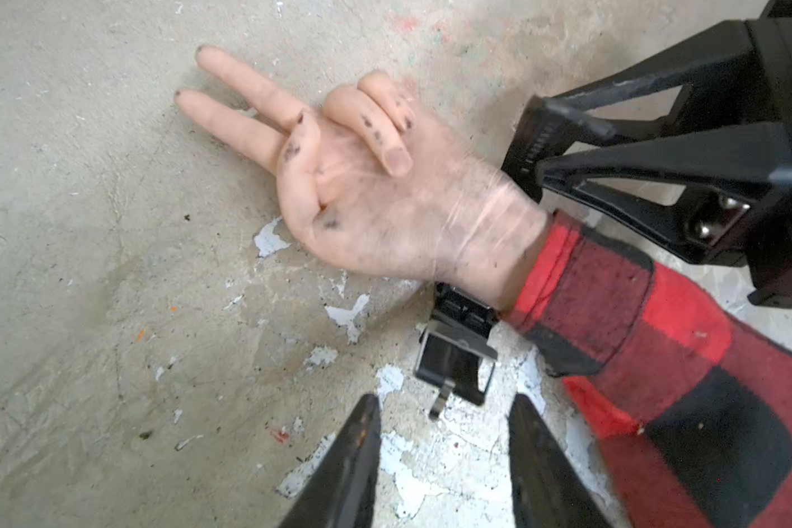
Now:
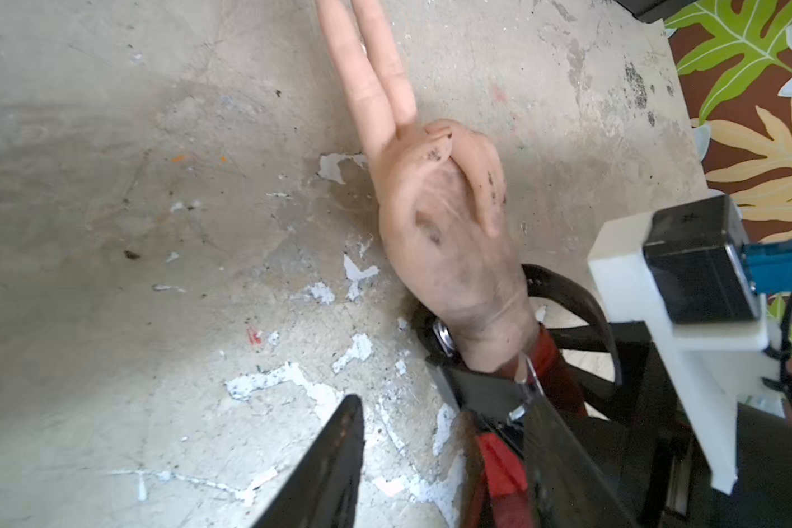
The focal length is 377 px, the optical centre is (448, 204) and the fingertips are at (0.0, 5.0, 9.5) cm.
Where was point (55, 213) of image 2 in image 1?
[79, 441]
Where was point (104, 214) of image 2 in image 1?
[111, 417]
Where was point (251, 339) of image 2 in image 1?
[278, 438]
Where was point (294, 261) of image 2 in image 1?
[280, 347]
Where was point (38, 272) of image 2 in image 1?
[92, 491]
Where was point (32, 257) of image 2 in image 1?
[82, 483]
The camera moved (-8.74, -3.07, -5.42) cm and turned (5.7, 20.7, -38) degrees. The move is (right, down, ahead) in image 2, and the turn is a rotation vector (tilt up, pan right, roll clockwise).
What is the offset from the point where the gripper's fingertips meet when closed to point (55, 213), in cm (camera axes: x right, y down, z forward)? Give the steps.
Same point in image 1: (79, 441)
Lens distortion: small
Without the rotation = (79, 441) rotated by (-5.7, -20.7, 38) degrees = (-605, 105)
Disparity in x = -605 - 55 = -660 px
Pixels from centre = -605 - 448 = -1053 px
Depth = (focal length · move right - pixels from centre · move ahead) / disparity = (377 · (-8.74) - (-1053) · (-5.42)) / (-660) = (-3294.98 - 5707.26) / (-660) = -9002.24 / (-660) = 13.6 cm
Right of the camera = (x - centre x) · depth / focal length = (55 - 448) · 13.6 / 377 = -14.2 cm
Down from the camera = (y - centre y) · depth / focal length = (213 - 204) · 13.6 / 377 = 0.3 cm
Offset = (right, down, depth) - fingertips = (-14.2, 0.3, 13.6) - (0.0, 5.0, 9.5) = (-14.2, -4.7, 4.1) cm
Is that point where the fingertips would close? no
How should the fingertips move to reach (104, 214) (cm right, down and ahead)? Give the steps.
Same point in image 1: (111, 417)
Lens distortion: small
Without the rotation = (111, 417) rotated by (-5.7, -20.7, 38) degrees = (-465, 114)
Disparity in x = -465 - 104 = -569 px
Pixels from centre = -465 - 448 = -913 px
Depth = (focal length · move right - pixels from centre · move ahead) / disparity = (377 · (-8.74) - (-913) · (-5.42)) / (-569) = (-3294.98 - 4948.46) / (-569) = -8243.44 / (-569) = 14.5 cm
Right of the camera = (x - centre x) · depth / focal length = (104 - 448) · 14.5 / 377 = -13.2 cm
Down from the camera = (y - centre y) · depth / focal length = (214 - 204) · 14.5 / 377 = 0.4 cm
Offset = (right, down, depth) - fingertips = (-13.2, 0.4, 14.5) - (0.0, 5.0, 9.5) = (-13.2, -4.6, 5.0) cm
Is that point where the fingertips would close? no
